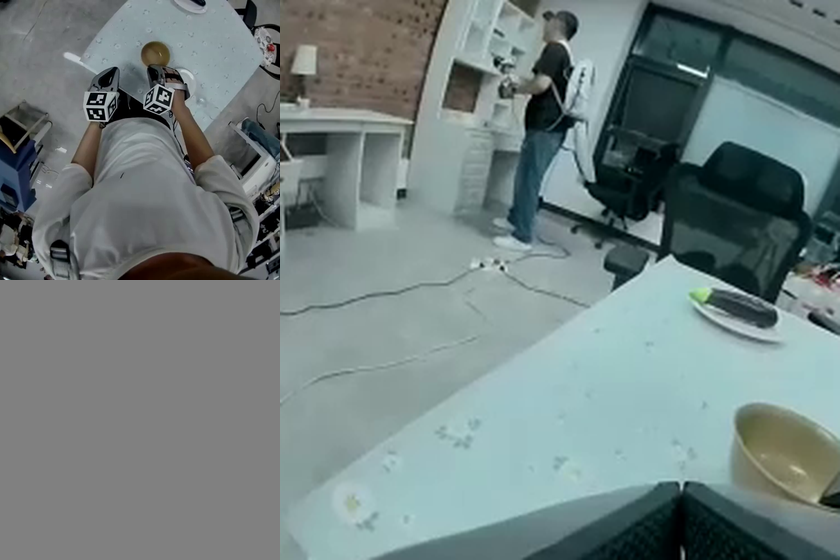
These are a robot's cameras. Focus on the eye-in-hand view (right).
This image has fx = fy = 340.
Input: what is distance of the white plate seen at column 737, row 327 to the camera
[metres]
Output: about 0.44 metres
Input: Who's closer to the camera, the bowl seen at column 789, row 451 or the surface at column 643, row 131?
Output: the bowl seen at column 789, row 451
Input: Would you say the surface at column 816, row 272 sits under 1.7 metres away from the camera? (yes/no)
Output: no
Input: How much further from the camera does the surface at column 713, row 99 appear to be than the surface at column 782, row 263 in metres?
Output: about 2.24 metres
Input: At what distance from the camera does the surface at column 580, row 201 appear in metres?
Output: about 3.81 metres
